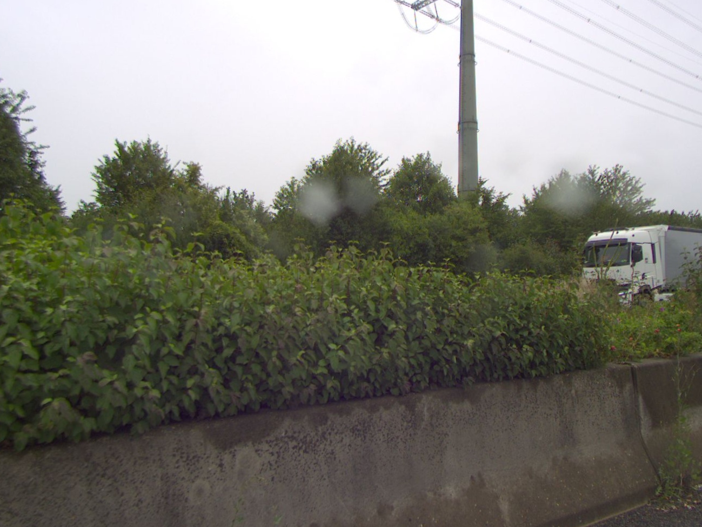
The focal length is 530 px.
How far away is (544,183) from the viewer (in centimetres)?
5261

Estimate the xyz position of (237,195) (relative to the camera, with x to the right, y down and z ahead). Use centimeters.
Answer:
(-652, -374, 3039)

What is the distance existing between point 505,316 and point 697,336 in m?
2.82

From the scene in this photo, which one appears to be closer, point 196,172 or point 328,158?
point 328,158

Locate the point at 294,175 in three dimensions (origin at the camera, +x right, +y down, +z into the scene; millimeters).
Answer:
(-3819, -5648, 35441)

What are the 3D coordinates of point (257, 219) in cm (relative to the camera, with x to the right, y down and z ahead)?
(-543, -246, 3065)

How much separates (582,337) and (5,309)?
319 cm

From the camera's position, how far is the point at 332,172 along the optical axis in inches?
1106

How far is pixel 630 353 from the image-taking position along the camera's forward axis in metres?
4.60

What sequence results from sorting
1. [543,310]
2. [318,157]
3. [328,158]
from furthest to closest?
[318,157] > [328,158] > [543,310]

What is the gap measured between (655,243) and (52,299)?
2872 cm

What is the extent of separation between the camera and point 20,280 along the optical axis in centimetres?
226

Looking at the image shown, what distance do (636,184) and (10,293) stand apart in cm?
4418

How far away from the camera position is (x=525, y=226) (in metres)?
46.1

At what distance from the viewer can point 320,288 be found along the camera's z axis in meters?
3.00

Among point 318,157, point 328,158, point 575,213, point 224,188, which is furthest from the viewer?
point 575,213

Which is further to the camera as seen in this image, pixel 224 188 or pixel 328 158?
pixel 224 188

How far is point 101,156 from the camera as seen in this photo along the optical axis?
2900 centimetres

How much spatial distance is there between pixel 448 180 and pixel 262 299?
4126cm

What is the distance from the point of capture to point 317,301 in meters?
2.88

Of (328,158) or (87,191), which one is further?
(87,191)

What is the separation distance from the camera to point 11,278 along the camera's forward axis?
2.18 meters

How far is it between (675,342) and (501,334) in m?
1.95
